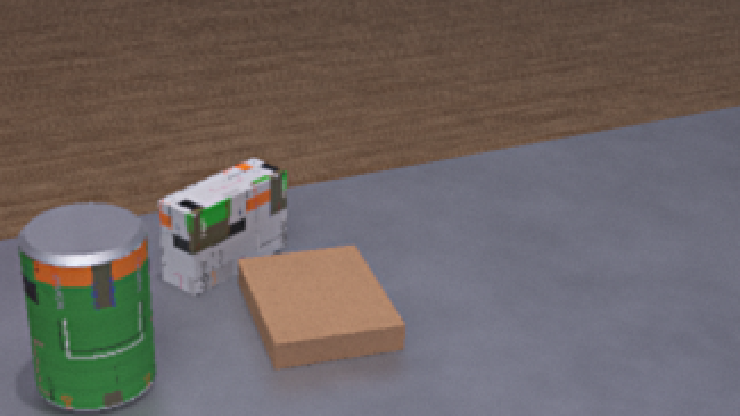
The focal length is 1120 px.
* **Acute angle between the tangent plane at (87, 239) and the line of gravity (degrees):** 90
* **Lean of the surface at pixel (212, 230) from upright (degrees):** 0
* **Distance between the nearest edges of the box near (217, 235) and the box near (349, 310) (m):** 0.010
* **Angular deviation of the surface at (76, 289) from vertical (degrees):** 0
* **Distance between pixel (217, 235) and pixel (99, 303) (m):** 0.167
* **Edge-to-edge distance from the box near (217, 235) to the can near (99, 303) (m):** 0.077
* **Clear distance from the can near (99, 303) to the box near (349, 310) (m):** 0.074
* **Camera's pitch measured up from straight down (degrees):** 63
